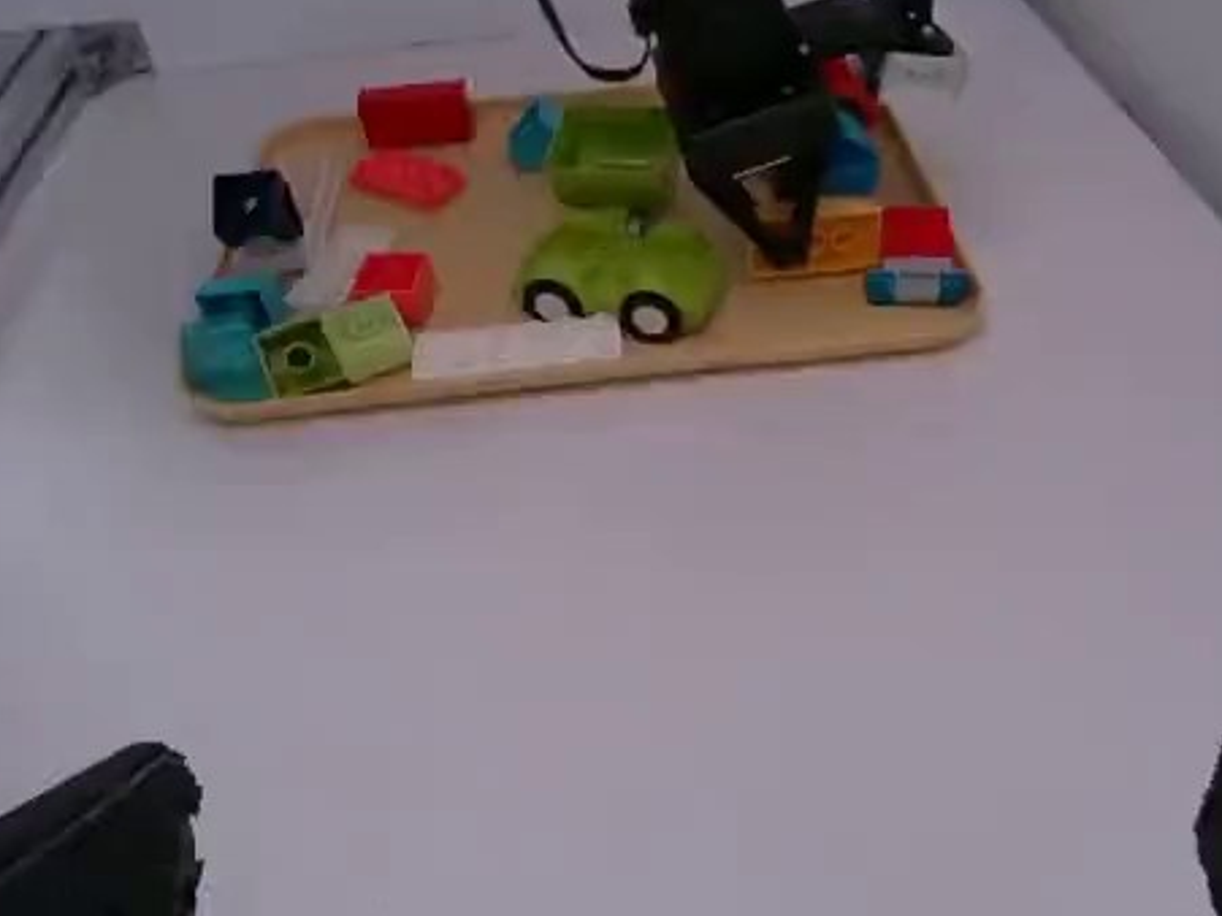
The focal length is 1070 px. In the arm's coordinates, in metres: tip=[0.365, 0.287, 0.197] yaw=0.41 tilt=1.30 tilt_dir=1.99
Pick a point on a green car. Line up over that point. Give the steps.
Green car: at (654, 275)
Where the gripper would land: below the picture
Offset right in the picture ≈ -0.027 m
Offset up in the picture ≈ 0.362 m
Picture right, in the arm's axes = (cos(yaw), sin(yaw)) = (cos(0.41), sin(0.41)) = (0.917, 0.399)
Picture up, in the arm's axes = (-sin(yaw), cos(yaw)) = (-0.399, 0.917)
Move = offset right * picture right + offset up * picture up = -0.027 * (0.917, 0.399) + 0.362 * (-0.399, 0.917) = (-0.169, 0.321) m
Goal = tip + move = (0.365, 0.287) + (-0.169, 0.321) = (0.196, 0.608) m
Length of the move = sqrt((-0.169)^2 + 0.321^2) = 0.363 m
Already lined up (within 0.02 m)? 0.363 >= 0.02, so no
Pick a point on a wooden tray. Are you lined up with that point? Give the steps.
Wooden tray: at (776, 323)
Where the gripper would land: below the picture
Offset right in the picture ≈ 0.029 m
Offset up in the picture ≈ 0.358 m
Picture right, in the arm's axes = (cos(yaw), sin(yaw)) = (cos(0.41), sin(0.41)) = (0.917, 0.399)
Picture up, in the arm's axes = (-sin(yaw), cos(yaw)) = (-0.399, 0.917)
Move = offset right * picture right + offset up * picture up = 0.029 * (0.917, 0.399) + 0.358 * (-0.399, 0.917) = (-0.116, 0.340) m
Goal = tip + move = (0.365, 0.287) + (-0.116, 0.340) = (0.249, 0.627) m
Length of the move = sqrt((-0.116)^2 + 0.340^2) = 0.359 m
Lined up (within 0.02 m)? 0.359 >= 0.02, so no
